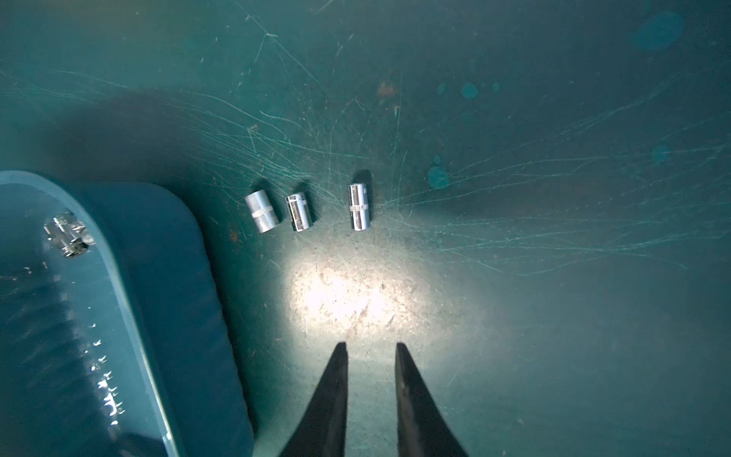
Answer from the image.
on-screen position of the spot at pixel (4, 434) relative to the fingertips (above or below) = Below.
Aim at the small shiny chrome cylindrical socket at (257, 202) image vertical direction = Up.
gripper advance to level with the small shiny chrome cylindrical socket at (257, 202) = 81 millimetres.
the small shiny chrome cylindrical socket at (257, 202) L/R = Left.
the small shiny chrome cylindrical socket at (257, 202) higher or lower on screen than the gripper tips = Higher.
